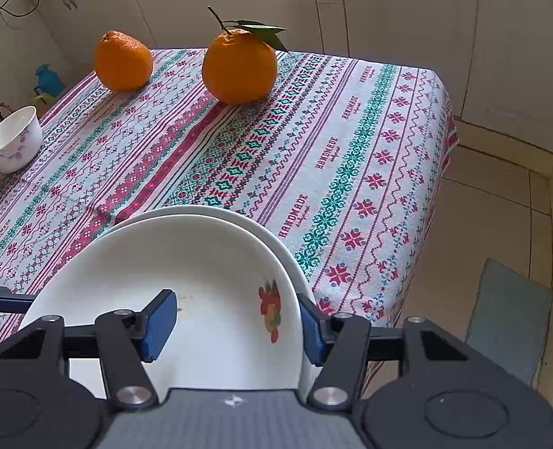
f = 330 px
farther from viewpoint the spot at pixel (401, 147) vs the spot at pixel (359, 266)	spot at pixel (401, 147)
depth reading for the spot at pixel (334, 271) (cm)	22.0
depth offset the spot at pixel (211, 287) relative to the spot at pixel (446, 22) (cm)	-51.9
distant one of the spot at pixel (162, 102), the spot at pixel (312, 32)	spot at pixel (312, 32)
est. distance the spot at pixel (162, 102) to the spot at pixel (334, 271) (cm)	30.2
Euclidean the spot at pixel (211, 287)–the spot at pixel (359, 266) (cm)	10.2
